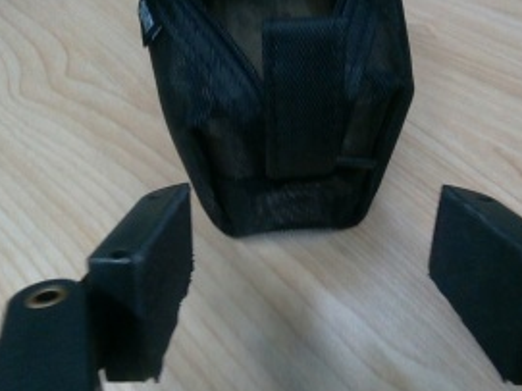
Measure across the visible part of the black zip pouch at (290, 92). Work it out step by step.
Actual size ≈ 6.9 cm
Edge pixels: (159, 103), (411, 83)
Size in the image = √((411 − 159)² + (103 − 83)²) = 253 px
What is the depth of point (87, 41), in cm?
24.7
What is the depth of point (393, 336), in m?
0.13
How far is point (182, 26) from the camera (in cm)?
11.4
